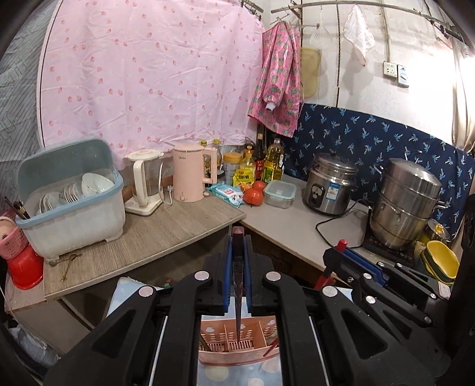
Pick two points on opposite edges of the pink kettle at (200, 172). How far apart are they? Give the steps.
True size ≈ 18.8 cm
Endpoints: (173, 173), (217, 172)
Size in pixels = √((217 - 173)² + (173 - 172)²) = 44 px
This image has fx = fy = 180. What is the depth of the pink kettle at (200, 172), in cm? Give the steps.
Distance from the camera = focal length · true size / size in pixels = 180 · 18.8 / 44 = 76.9 cm
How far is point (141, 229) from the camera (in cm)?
57.1
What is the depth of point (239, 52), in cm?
84.6
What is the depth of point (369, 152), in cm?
79.0
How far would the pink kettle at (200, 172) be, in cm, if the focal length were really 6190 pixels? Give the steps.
Distance from the camera = focal length · true size / size in pixels = 6190 · 18.8 / 44 = 2644.8 cm
